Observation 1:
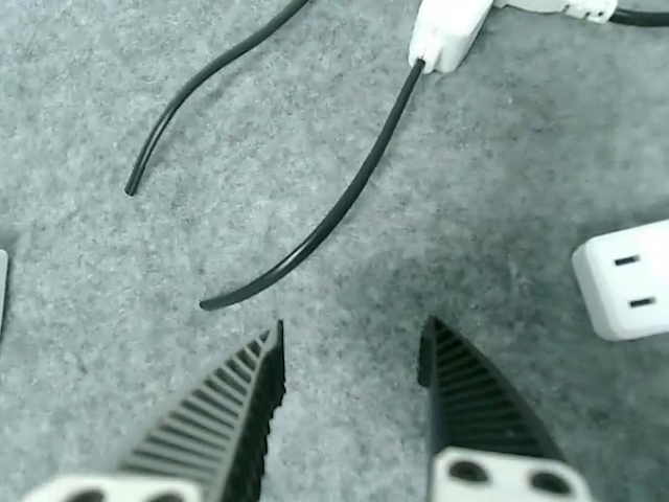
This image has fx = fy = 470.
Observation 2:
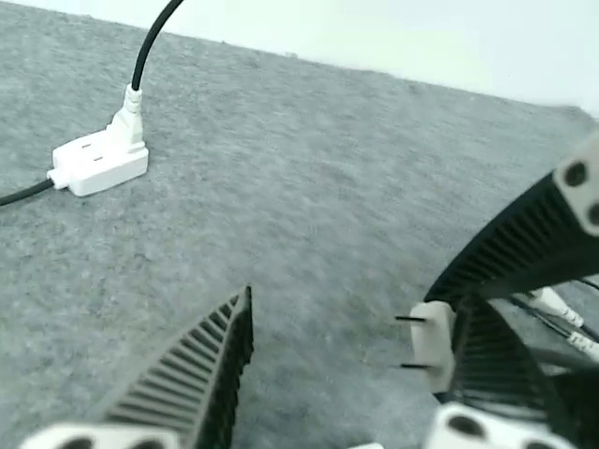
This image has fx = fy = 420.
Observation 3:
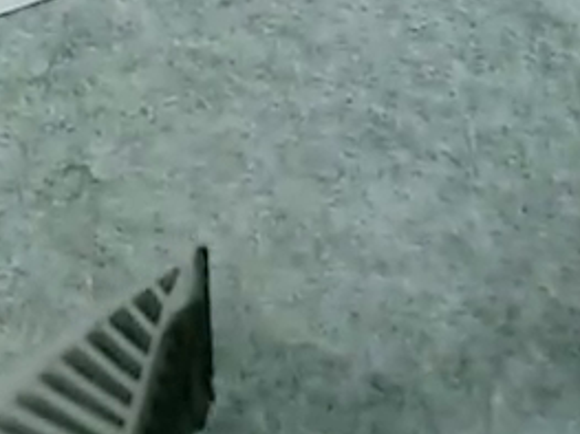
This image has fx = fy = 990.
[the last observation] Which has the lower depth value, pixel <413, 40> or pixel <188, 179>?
pixel <188, 179>
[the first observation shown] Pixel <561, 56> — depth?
approximately 168 millimeters
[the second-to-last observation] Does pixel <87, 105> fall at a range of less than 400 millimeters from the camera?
yep
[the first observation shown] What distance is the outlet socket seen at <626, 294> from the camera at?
approximately 130 millimeters
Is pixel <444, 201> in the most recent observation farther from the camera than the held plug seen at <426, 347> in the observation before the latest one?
yep
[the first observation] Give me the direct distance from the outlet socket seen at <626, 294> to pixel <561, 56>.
approximately 90 millimeters
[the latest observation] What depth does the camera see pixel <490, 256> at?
approximately 277 millimeters
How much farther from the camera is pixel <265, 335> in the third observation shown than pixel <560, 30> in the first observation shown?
70 millimeters
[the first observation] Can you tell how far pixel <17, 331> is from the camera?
approximately 196 millimeters
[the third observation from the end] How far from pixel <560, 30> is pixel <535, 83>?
approximately 23 millimeters
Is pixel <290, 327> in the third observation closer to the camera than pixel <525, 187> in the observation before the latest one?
yep
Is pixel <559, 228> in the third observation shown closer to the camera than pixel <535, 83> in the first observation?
nope
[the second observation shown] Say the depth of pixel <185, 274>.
approximately 244 millimeters
